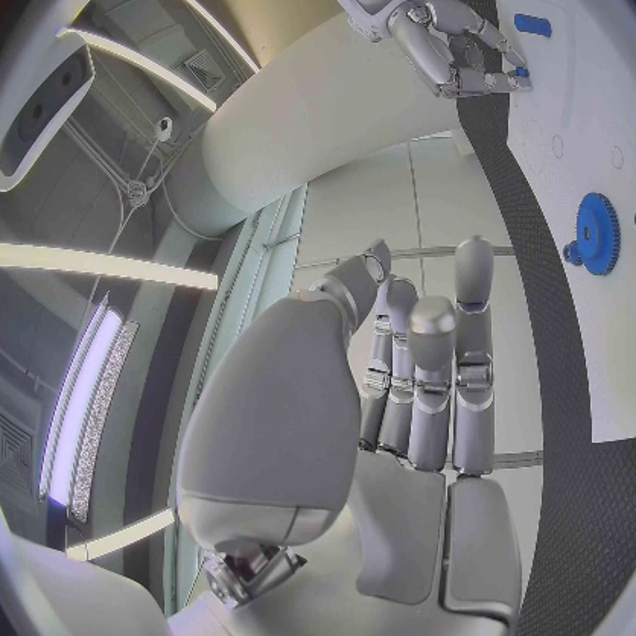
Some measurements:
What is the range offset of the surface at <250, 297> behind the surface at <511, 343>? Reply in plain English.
Approximately 123.6 cm.

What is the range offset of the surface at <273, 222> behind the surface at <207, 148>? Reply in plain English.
Approximately 91.5 cm.

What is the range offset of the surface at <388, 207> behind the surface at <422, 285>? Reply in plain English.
Approximately 23.4 cm.

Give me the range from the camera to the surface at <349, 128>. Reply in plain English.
It's roughly 89.0 cm from the lens.

